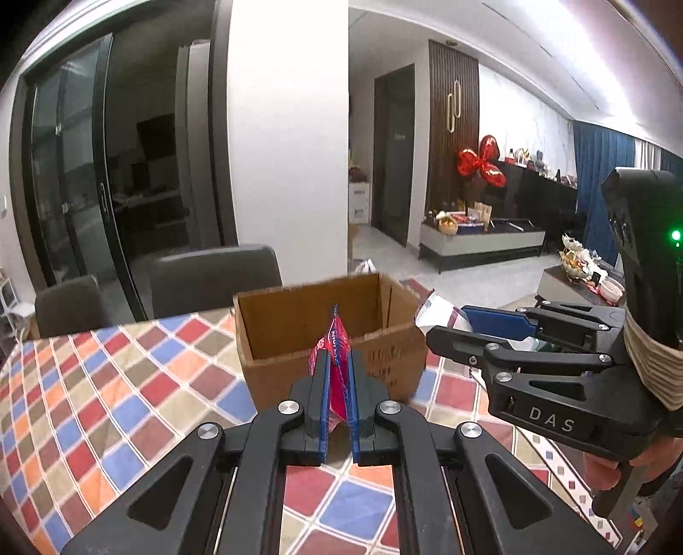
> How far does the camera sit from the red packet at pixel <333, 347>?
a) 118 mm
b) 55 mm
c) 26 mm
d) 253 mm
a) 118 mm
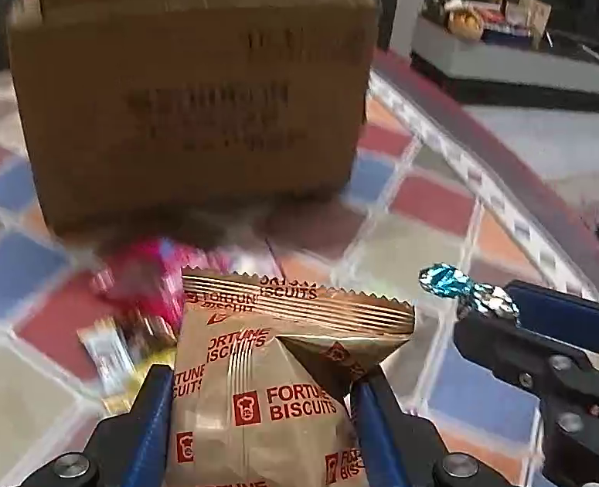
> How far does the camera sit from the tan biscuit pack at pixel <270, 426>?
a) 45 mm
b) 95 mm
b) 95 mm
